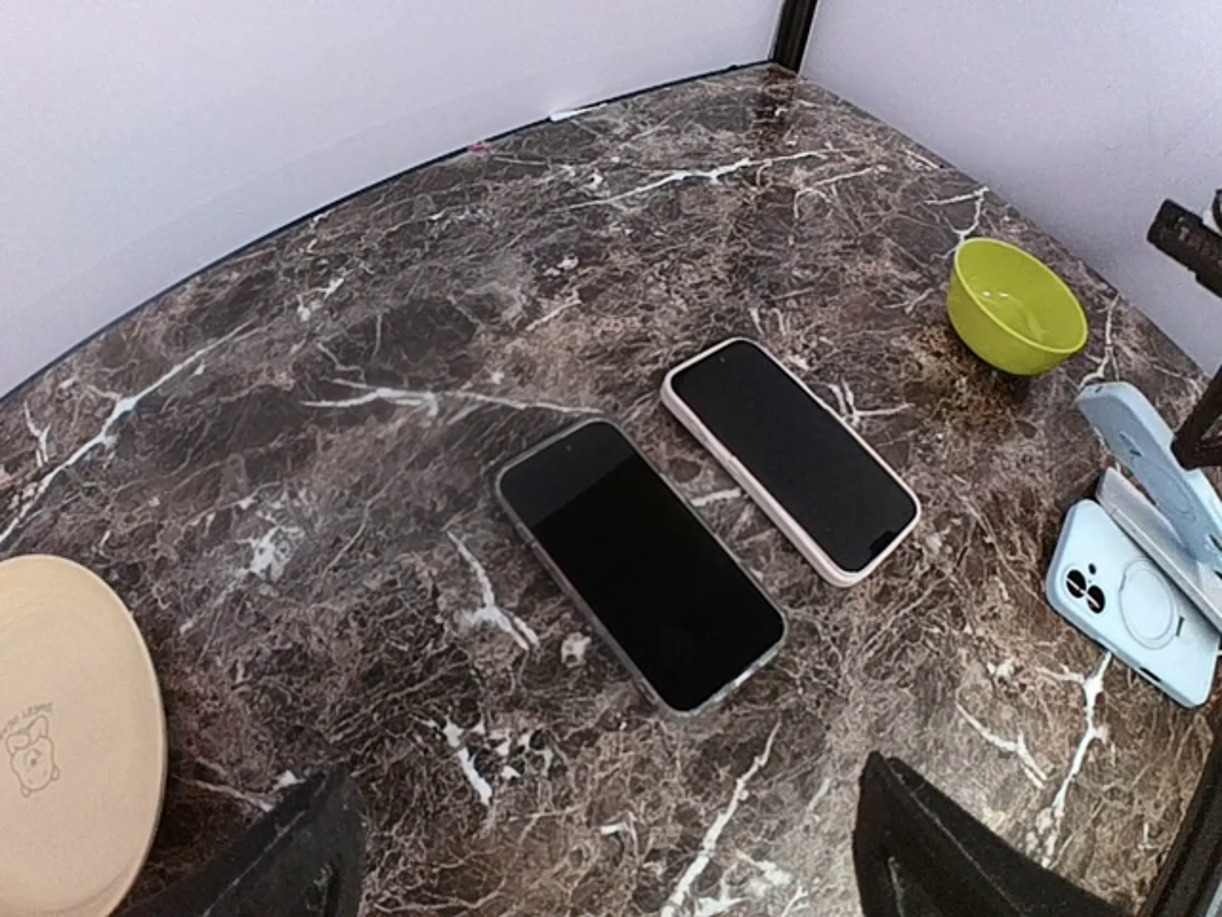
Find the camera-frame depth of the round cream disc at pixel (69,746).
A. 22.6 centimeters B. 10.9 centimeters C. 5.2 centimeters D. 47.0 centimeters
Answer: A
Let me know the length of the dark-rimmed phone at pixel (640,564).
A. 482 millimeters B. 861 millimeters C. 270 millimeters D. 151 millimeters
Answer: D
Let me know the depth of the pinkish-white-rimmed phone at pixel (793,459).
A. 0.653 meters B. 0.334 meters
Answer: B
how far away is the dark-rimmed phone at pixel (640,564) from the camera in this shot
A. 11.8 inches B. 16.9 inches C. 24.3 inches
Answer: A
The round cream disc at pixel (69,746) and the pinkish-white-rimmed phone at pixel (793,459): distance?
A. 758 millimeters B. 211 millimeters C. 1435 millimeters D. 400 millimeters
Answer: D
